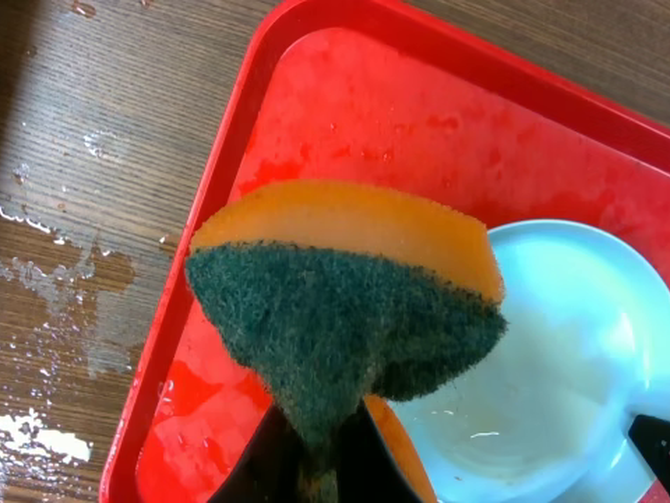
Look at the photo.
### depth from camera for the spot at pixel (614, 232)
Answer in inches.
10.2

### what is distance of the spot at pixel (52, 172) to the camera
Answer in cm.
20.5

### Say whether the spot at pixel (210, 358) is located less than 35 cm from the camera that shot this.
yes

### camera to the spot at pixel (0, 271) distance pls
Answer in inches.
8.1

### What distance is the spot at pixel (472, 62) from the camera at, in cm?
22.5

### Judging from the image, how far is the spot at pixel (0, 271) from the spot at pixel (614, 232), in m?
0.319

